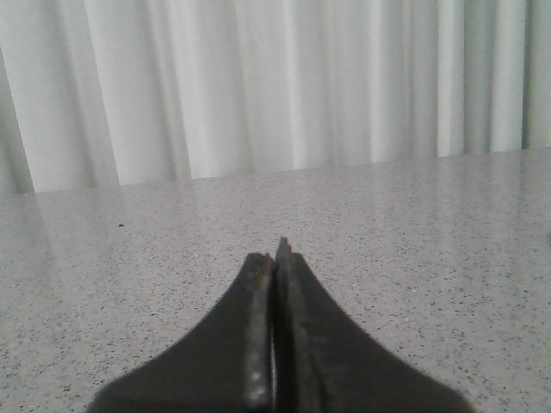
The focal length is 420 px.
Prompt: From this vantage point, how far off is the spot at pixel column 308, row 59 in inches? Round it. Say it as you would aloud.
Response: twenty-six inches

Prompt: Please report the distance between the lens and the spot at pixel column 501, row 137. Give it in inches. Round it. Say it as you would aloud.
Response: twenty-seven inches

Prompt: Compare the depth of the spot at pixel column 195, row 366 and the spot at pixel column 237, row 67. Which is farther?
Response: the spot at pixel column 237, row 67

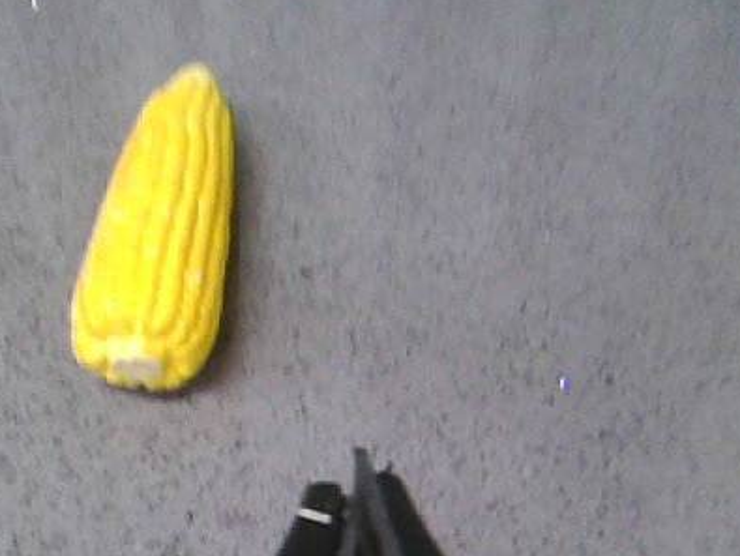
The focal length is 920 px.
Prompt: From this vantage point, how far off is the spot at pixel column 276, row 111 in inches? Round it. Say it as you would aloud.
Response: eighteen inches

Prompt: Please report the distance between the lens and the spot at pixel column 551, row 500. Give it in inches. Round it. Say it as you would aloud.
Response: twelve inches

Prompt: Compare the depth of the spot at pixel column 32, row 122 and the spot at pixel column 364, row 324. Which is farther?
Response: the spot at pixel column 32, row 122

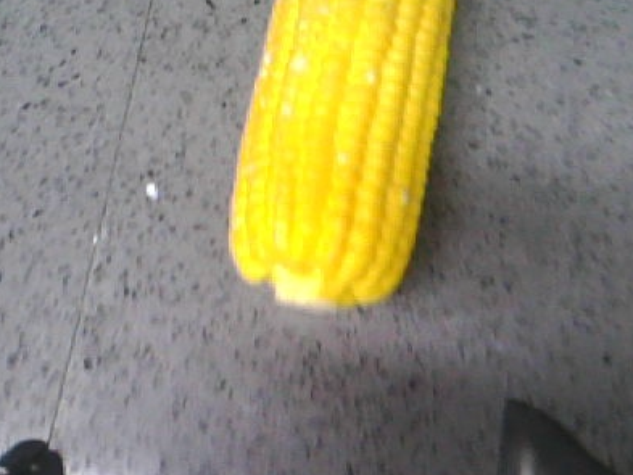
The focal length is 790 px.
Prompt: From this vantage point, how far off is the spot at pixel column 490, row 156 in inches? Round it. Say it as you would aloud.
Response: ten inches

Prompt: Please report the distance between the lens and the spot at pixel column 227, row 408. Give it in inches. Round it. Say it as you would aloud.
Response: nine inches

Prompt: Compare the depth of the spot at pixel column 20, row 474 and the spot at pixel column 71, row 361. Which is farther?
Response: the spot at pixel column 71, row 361

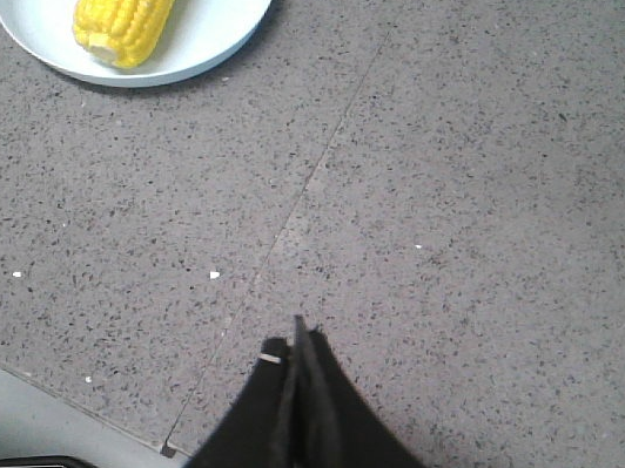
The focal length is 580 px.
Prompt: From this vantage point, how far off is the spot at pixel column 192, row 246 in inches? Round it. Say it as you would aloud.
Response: twelve inches

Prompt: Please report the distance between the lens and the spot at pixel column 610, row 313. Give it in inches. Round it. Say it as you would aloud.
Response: twelve inches

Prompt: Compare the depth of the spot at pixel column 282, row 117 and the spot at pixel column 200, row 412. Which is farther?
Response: the spot at pixel column 282, row 117

